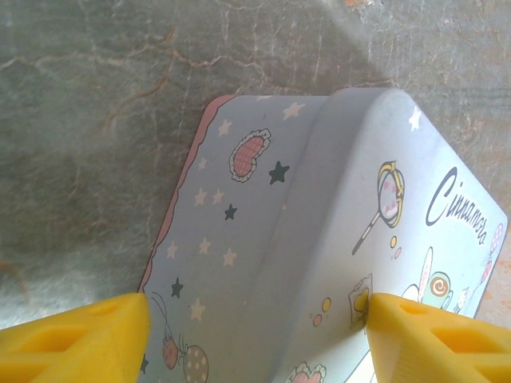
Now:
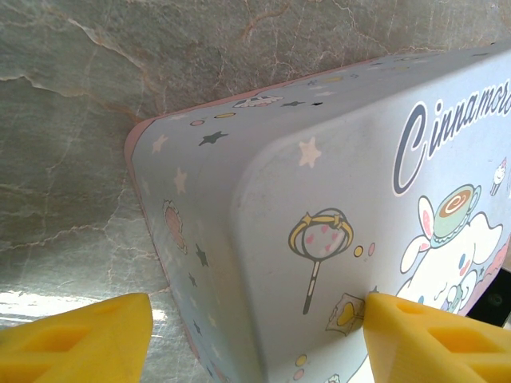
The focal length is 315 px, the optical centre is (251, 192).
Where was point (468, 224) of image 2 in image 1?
hidden
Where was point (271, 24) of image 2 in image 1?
[143, 106]
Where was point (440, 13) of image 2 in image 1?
[381, 43]
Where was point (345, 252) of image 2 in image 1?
moved
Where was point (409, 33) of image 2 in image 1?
[342, 73]
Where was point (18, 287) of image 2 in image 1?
out of view
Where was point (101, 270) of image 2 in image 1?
out of view
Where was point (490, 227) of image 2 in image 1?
hidden
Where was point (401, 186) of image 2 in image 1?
moved
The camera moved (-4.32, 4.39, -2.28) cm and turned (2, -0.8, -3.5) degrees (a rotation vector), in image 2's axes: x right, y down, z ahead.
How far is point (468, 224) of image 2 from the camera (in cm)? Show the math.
Same point in image 1: hidden, so can't triangulate
Depth by eye ≈ 12.4 cm
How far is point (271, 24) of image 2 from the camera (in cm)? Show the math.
Same point in image 1: (143, 106)
Lens distortion: small
With the camera's turn undone = (143, 106) rotated by (-2, 0.8, 3.5) degrees = (154, 112)
Shift in x = 154 - 271 = -117 px
Pixels from centre = 154 - 251 = -97 px
Depth = (focal length · move right - pixels from centre · move ahead) / shift = (315 · (-4.32) - (-97) · (-2.28)) / (-117) = (-1360.8 - 221.16) / (-117) = -1581.96 / (-117) = 13.5 cm
